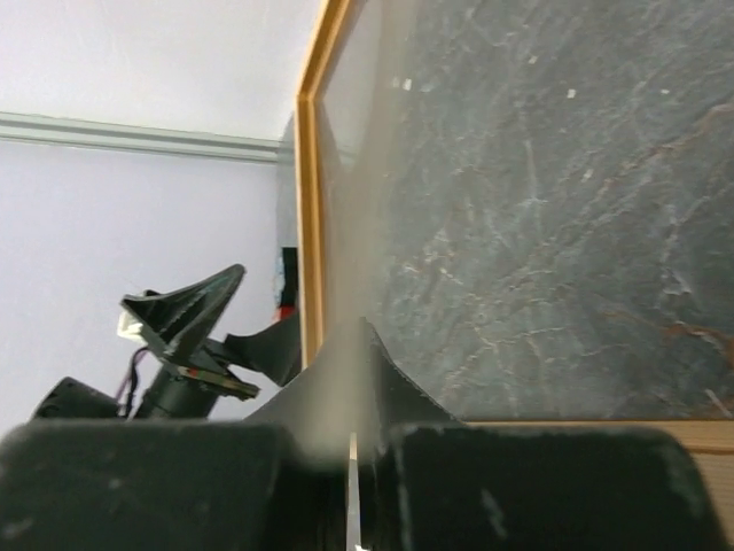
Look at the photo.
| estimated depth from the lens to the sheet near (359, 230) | 34.6 centimetres |
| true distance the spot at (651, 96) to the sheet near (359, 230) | 23.4 centimetres |
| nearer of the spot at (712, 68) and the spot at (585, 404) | The spot at (712, 68) |
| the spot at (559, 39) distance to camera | 15.8 centimetres |
